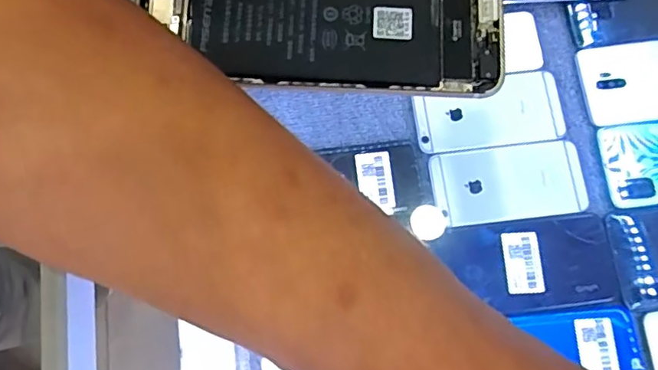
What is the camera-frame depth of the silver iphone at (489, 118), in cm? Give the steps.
Edges: (414, 121), (560, 103)
Real size across the view ~ 13.6 cm
Size in pixels = sqrt((560 - 414)**2 + (121 - 103)**2) = 147 px
Focal length ~ 540 px
Distance from the camera = focal length * real size / size in pixels = 540 * 13.6 / 147 = 50.0 cm
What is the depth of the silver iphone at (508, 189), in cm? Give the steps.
Edges: (433, 193), (583, 176)
Real size across the view ~ 13.6 cm
Size in pixels = sqrt((583 - 433)**2 + (193 - 176)**2) = 151 px
Distance from the camera = focal length * real size / size in pixels = 540 * 13.6 / 151 = 48.6 cm
